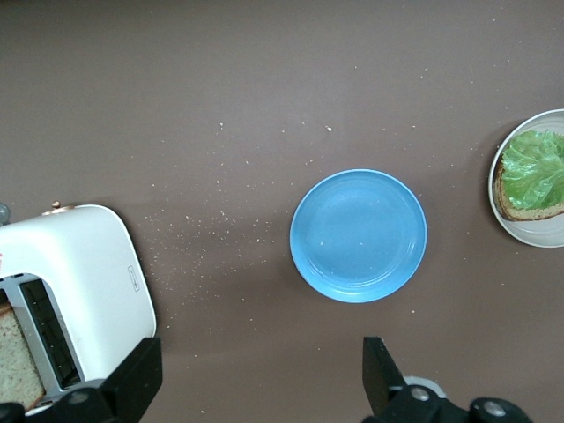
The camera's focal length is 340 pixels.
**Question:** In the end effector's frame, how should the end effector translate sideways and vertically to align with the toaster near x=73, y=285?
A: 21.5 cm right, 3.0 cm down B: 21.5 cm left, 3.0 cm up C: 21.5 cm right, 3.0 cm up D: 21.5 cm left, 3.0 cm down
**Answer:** D

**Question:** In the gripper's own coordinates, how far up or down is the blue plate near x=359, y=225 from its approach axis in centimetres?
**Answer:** 1.7 cm up.

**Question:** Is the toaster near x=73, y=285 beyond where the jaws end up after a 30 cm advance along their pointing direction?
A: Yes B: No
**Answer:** B

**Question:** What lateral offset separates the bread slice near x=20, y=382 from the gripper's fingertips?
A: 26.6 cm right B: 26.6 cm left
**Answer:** B

